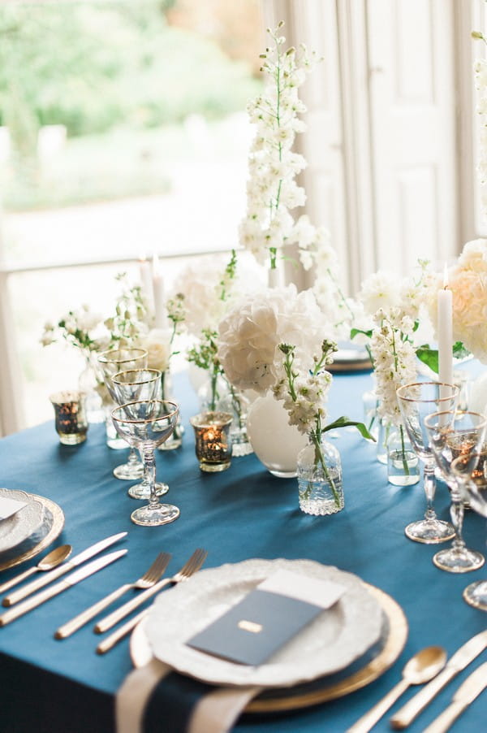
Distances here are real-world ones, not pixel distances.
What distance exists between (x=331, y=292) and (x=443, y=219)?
2.07 meters

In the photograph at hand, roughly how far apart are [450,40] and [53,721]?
316cm

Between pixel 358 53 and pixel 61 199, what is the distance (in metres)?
6.84

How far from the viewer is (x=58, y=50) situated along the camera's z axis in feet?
29.1

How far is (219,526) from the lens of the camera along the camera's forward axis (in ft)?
4.17

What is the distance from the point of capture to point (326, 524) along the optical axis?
49.3 inches

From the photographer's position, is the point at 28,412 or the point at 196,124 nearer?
the point at 28,412

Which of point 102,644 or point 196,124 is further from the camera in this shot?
point 196,124

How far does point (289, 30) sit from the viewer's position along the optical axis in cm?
333

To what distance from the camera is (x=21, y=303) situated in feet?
26.0

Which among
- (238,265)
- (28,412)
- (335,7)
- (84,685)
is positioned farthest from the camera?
(28,412)

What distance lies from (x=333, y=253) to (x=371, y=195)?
190cm

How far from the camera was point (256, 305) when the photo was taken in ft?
4.26

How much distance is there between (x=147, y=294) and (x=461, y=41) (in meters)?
2.26

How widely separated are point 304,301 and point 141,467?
44 centimetres

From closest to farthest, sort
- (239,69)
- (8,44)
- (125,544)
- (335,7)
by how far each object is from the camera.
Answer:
(125,544), (335,7), (8,44), (239,69)

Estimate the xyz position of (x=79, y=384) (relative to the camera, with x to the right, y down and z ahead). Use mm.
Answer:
(-341, 38, 1774)

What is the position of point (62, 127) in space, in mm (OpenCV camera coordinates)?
(-2003, -2642, 9484)

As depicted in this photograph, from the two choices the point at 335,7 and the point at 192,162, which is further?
the point at 192,162

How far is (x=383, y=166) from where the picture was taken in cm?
341

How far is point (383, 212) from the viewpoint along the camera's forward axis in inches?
136

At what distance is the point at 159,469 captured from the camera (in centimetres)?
153

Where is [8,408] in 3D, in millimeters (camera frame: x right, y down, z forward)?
(-998, 177, 3631)
